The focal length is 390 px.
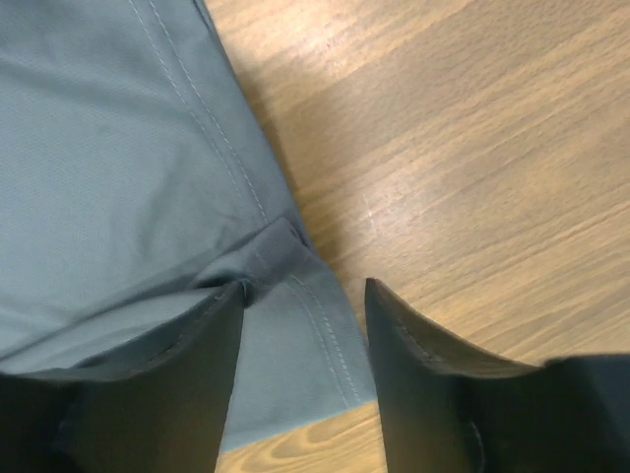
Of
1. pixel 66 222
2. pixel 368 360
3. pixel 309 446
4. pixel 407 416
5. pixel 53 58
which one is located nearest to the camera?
pixel 407 416

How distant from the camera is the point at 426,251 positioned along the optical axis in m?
0.18

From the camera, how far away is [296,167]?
165 millimetres

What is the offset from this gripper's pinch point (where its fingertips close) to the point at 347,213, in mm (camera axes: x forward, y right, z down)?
(25, 19, -31)

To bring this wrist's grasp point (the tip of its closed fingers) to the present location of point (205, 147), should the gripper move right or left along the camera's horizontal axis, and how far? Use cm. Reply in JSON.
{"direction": "left", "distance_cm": 4.1}

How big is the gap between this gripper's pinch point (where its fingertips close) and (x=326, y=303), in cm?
4.0

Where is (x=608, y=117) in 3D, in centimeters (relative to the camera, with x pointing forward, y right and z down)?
(16.7, 12.7, -5.3)

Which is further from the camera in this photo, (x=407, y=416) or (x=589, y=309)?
(x=589, y=309)

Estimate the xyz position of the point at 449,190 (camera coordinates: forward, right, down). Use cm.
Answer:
(17.4, 5.9, -2.2)

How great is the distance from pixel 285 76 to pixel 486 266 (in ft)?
0.42

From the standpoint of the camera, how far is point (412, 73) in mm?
155

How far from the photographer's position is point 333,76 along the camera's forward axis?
0.15 meters

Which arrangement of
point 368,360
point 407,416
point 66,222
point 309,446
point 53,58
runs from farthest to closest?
point 309,446 → point 368,360 → point 66,222 → point 53,58 → point 407,416

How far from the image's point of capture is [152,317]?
0.18 m

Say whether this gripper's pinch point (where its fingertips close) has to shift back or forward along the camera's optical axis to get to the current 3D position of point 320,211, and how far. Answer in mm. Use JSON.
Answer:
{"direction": "forward", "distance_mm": 24}

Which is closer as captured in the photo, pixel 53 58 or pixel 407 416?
pixel 407 416

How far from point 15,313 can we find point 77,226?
56 millimetres

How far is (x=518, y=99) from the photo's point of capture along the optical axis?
0.530 ft

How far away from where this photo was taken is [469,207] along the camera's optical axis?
6.98 inches

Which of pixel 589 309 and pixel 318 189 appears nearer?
pixel 318 189

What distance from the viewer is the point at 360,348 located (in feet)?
0.64

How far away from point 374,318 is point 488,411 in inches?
2.79

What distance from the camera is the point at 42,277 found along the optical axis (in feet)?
0.57

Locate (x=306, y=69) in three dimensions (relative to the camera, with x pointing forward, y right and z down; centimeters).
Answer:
(15.2, -0.4, -6.7)

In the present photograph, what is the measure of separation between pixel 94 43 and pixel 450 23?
0.14 m

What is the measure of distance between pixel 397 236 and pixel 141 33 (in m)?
0.13

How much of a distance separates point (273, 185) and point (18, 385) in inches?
5.20
